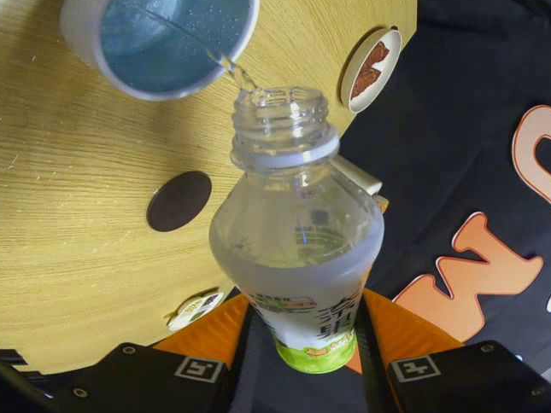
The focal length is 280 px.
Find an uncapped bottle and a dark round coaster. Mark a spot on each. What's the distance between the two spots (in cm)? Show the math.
Uncapped bottle: pixel (296, 233), depth ≈ 7.9 cm
Dark round coaster: pixel (178, 200), depth ≈ 36.1 cm
Gap in the image plane ≈ 18.3 cm
Depth gap = 36.1 - 7.9 = 28.2 cm
Straight-line distance = √(gap in the image plane² + depth gap²) = √(18.3² + 28.2²) = 33.6 cm
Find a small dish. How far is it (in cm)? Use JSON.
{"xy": [372, 71], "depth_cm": 54.2}
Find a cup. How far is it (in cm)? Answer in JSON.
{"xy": [158, 24], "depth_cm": 14.8}
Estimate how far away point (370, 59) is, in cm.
48.6
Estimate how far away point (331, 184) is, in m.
0.09
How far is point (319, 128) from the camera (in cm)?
7.8
